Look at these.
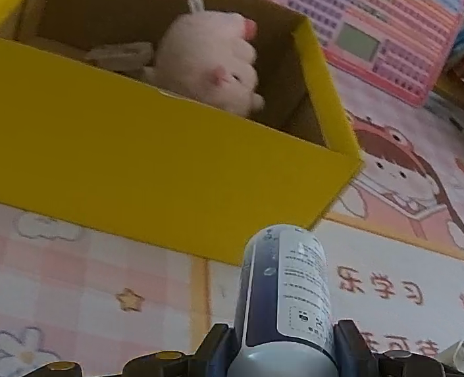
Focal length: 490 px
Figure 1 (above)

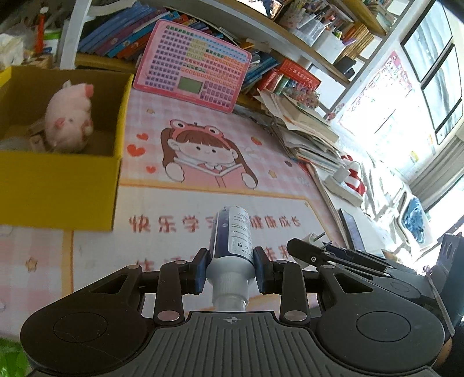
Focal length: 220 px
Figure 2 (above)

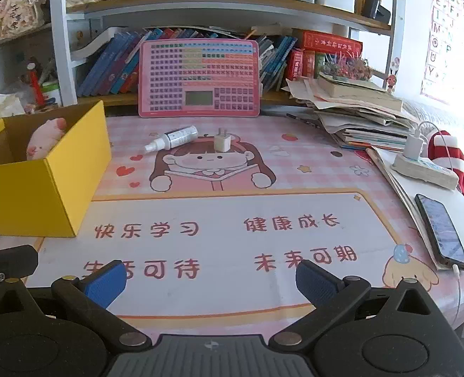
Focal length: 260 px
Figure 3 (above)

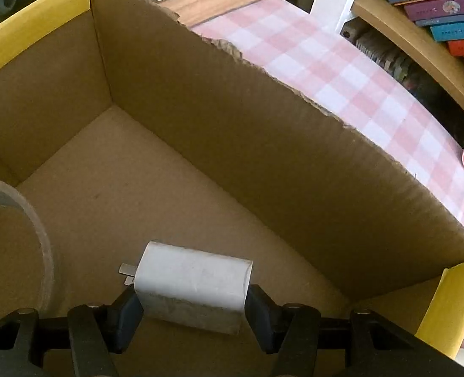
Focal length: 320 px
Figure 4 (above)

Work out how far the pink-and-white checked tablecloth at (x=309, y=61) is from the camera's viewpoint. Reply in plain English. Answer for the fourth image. Roughly 0.299 m.
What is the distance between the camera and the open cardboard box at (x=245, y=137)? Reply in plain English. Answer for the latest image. Estimated at 0.149 m.
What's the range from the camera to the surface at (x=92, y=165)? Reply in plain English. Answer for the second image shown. About 0.154 m.
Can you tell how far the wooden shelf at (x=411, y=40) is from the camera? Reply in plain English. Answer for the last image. Close to 0.301 m.
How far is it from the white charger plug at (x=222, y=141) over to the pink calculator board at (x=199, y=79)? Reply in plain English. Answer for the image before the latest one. Around 0.253 m, point to point.
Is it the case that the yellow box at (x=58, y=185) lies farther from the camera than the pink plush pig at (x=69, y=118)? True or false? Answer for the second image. False.
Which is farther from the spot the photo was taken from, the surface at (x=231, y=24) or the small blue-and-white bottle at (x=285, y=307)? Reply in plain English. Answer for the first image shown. That would be the surface at (x=231, y=24).
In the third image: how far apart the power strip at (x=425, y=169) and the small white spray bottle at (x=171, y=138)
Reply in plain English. Best guess: 0.533 m.
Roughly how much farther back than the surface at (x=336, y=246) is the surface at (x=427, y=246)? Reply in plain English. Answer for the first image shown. Estimated 0.069 m.
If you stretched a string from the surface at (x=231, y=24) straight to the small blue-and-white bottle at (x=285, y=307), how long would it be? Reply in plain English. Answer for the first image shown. Around 0.298 m.
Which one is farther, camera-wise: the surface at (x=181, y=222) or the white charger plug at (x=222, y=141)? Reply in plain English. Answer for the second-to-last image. Farther: the white charger plug at (x=222, y=141)
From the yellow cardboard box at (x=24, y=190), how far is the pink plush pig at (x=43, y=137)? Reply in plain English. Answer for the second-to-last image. About 0.123 m.
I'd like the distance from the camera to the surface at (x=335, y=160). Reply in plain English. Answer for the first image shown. The camera is 0.286 m from the surface at (x=335, y=160).
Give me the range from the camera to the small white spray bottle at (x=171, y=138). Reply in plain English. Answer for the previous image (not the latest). The small white spray bottle at (x=171, y=138) sits about 0.491 m away.
